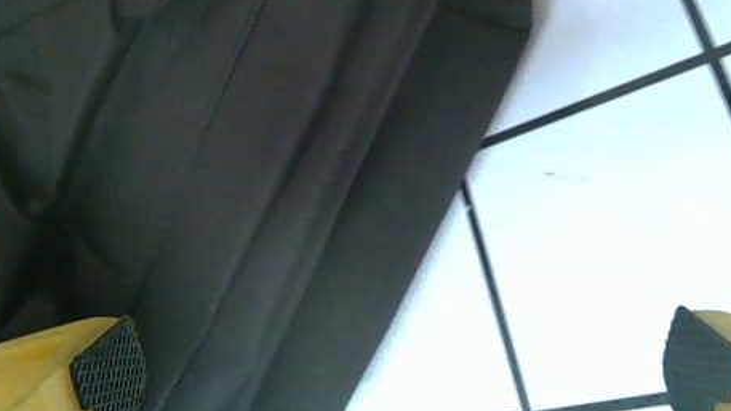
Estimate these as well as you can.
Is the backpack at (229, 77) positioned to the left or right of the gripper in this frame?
Left.
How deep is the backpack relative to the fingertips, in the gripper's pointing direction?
Approximately 12.3 centimeters.
